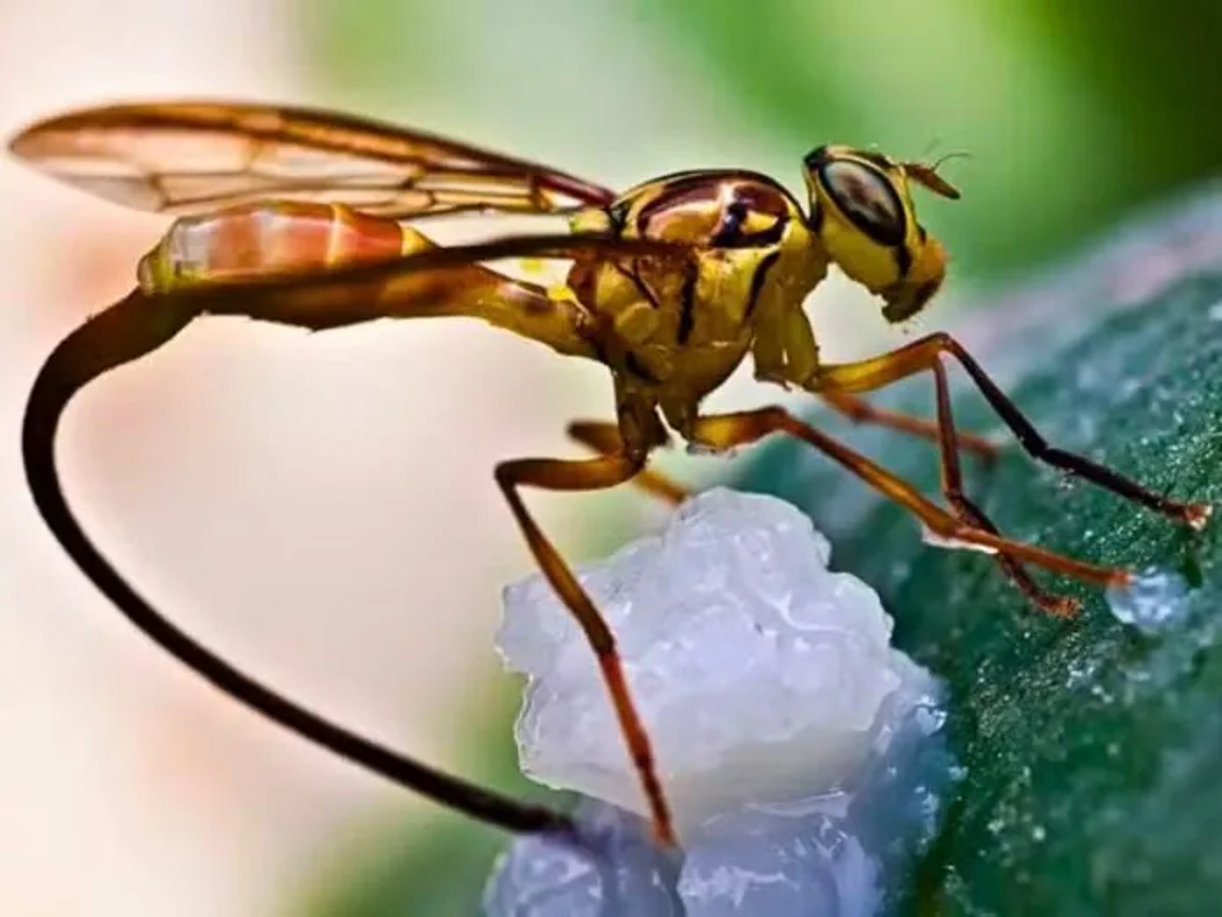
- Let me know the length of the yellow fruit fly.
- about 2.0 centimetres
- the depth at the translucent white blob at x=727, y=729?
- about 4.9 centimetres
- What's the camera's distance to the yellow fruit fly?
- about 5.8 centimetres
